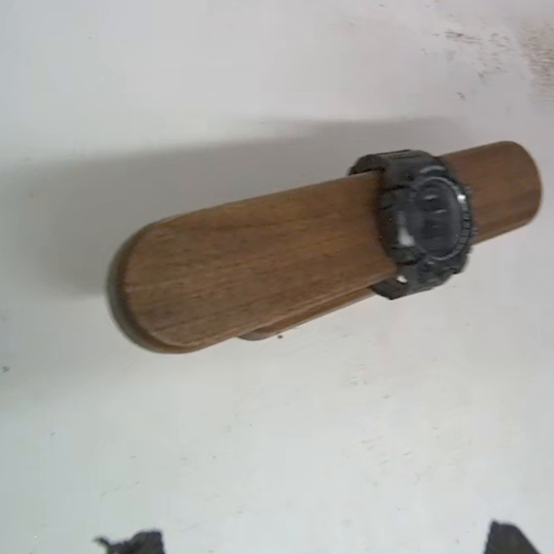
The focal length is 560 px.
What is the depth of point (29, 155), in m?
0.285
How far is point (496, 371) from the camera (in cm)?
37.7
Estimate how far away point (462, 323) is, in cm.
37.9
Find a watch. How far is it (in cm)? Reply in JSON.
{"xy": [426, 209], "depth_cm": 26.5}
